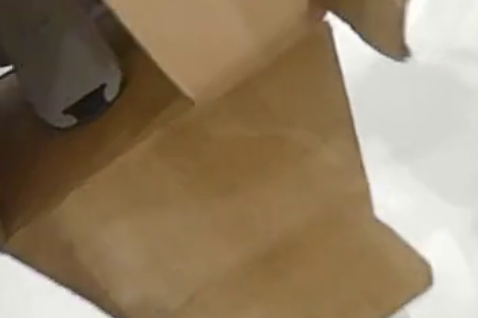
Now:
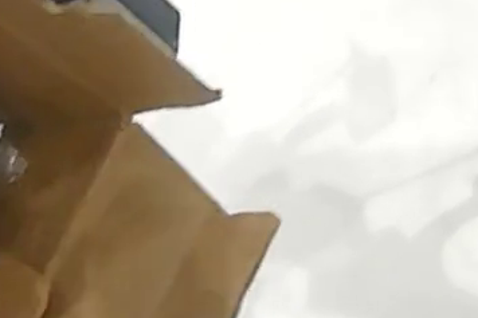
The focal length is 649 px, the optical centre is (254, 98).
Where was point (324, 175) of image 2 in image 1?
[445, 94]
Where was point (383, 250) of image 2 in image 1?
out of view
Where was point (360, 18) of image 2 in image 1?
out of view
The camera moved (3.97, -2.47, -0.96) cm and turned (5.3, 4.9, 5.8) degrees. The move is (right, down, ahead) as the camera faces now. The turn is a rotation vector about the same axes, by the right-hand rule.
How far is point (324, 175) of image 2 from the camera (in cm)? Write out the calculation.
Match in image 1: (445, 94)
Lens distortion: small
With the camera's turn undone = (445, 94) rotated by (-5.3, -4.9, -5.8) degrees = (388, 137)
Shift in x = 388 - 324 = 64 px
Pixels from centre = 388 - 254 = 134 px
Depth = (focal length * move right - pixels from centre * move ahead) / shift = (649 * 3.97 - 134 * (-0.96)) / 64 = (2576.53 - (-128.64)) / 64 = 2705.17 / 64 = 42.3 cm
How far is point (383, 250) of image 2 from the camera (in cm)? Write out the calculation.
Match in image 1: out of view, so can't triangulate
Estimated depth ≈ 37.8 cm
